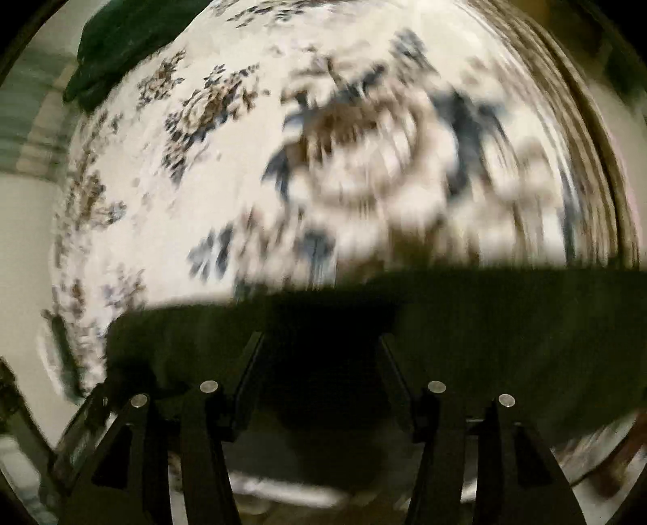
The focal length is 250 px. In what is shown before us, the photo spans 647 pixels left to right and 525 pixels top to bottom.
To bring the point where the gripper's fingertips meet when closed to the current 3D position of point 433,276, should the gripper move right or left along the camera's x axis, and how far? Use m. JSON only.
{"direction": "right", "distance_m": 0.051}

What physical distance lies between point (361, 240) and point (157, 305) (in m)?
0.159

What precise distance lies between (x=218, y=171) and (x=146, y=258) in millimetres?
95

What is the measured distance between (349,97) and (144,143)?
198mm

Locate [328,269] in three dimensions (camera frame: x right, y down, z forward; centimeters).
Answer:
(0.4, -0.2, 12.4)

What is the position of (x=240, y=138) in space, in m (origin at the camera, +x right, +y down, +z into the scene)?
(-0.053, -0.089, 0.140)

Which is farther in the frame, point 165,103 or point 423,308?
point 165,103

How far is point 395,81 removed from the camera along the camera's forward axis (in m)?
0.110

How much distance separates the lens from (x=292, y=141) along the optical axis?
12.9 cm

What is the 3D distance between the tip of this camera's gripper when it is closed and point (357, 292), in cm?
3.5

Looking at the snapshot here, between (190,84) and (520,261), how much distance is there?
286 millimetres

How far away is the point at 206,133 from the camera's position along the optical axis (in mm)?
148

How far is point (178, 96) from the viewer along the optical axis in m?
0.160

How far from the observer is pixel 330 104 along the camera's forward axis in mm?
122

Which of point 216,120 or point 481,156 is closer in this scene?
point 481,156

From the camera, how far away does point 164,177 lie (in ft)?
0.526

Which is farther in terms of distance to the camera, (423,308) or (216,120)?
(216,120)

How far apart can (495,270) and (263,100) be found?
0.173 metres

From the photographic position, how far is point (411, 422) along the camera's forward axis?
0.063 meters

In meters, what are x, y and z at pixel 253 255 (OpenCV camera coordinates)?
(-0.038, -0.010, 0.137)

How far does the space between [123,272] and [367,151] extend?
0.227 meters

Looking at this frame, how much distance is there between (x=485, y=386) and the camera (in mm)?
86

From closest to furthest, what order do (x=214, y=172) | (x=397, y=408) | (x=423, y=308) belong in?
1. (x=397, y=408)
2. (x=423, y=308)
3. (x=214, y=172)

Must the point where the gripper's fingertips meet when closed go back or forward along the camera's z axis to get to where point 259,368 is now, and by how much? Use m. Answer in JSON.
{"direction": "back", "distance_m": 0.038}

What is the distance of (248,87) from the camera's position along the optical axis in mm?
138

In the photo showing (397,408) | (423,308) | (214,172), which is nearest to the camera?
(397,408)

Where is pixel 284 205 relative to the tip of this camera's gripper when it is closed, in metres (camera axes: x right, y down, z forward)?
(-0.021, -0.073, 0.002)
